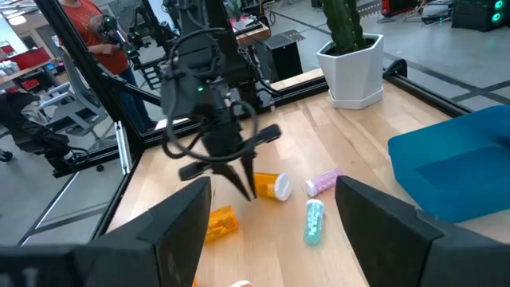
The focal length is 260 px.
Side of the white cap located at (x=282, y=184) with respect to the end effector: left or right?
Answer: right
Estimate how far from the lens the white cap located at (x=282, y=184) is. [cm]
Answer: 43.9 centimeters
Please say whether the small purple vial lies to the right of the robot's hand. Write 1 for yes and 0 for no.
Answer: 1
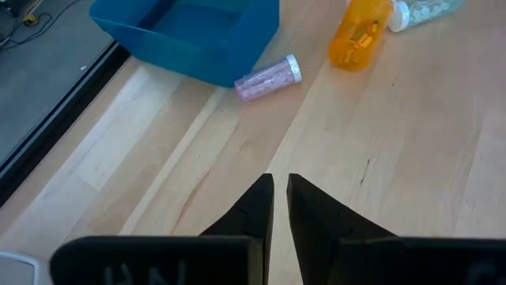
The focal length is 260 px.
Side of the orange bottle with respect to the end effector: left or right?
Answer: right
Estimate how far from the lens the blue bin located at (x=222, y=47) is. [cm]
Answer: 21.5 centimeters
Please say whether the blue bin lies to the right of the robot's hand. Write 1 for yes and 0 for no.
Answer: 0
